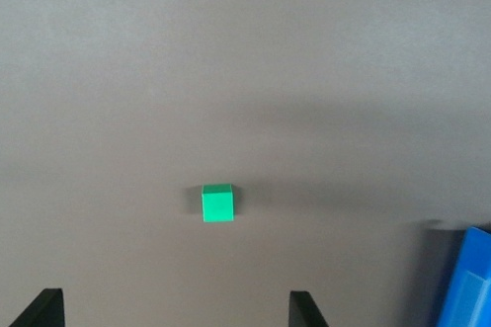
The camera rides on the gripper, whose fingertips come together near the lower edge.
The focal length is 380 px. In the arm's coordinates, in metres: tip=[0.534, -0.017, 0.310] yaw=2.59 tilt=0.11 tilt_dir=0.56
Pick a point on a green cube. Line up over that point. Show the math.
Green cube: pixel (216, 195)
Going straight down, the gripper lands at: (204, 180)
Offset right in the picture ≈ 0.015 m
Offset up in the picture ≈ -0.012 m
Picture right, in the arm's axes = (cos(yaw), sin(yaw)) = (cos(2.59), sin(2.59)) = (-0.852, 0.524)
Picture up, in the arm's axes = (-sin(yaw), cos(yaw)) = (-0.524, -0.852)
Move = offset right · picture right + offset up · picture up = 0.015 · (-0.852, 0.524) + (-0.012) · (-0.524, -0.852) = (-0.006, 0.018) m
Goal = tip + move = (0.534, -0.017) + (-0.006, 0.018) = (0.528, 0.001) m
Distance to move = √((-0.006)² + 0.018²) = 0.019 m
Lined up before the move (within 0.02 m)? 0.019 < 0.02, so yes
